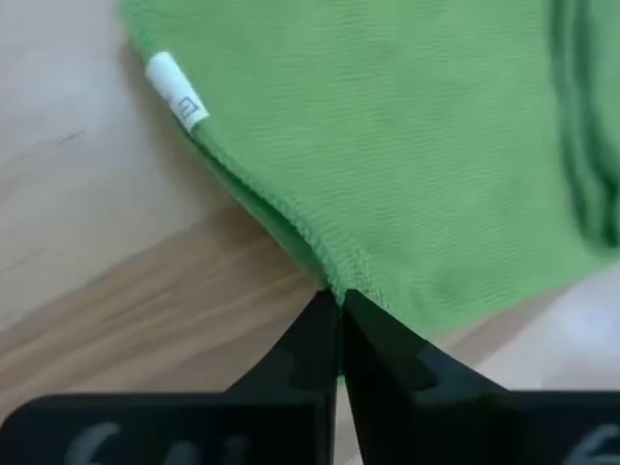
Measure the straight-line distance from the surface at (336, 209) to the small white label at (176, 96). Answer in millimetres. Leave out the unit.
64
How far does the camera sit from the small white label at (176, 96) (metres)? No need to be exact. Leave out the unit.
0.12
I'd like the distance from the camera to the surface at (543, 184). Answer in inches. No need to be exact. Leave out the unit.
8
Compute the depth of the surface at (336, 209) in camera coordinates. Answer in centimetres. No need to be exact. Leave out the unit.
15
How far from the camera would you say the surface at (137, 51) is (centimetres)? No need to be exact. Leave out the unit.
13
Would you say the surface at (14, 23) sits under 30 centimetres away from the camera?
Yes.
